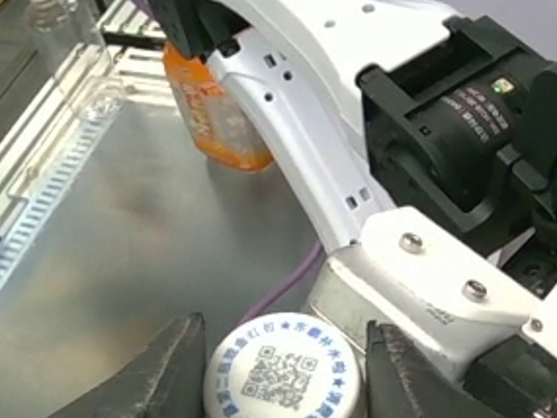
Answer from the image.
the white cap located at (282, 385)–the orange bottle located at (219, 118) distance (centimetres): 62.4
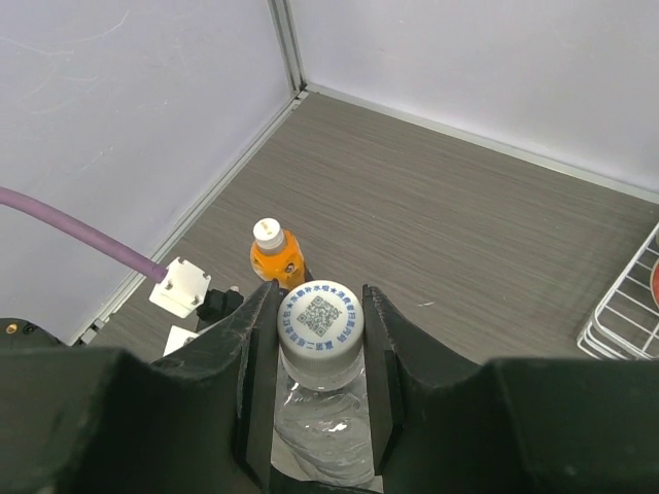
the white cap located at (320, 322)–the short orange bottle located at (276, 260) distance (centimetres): 32.4
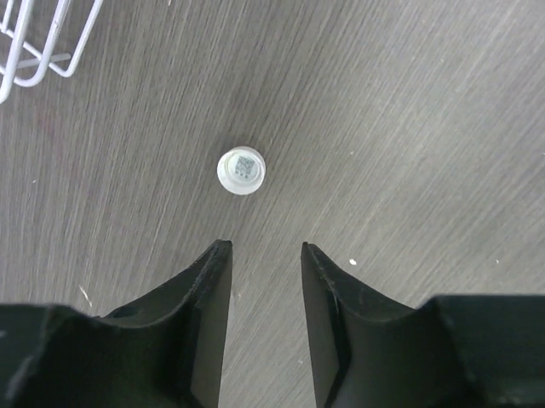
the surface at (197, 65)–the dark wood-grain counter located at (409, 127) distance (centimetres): 13.5
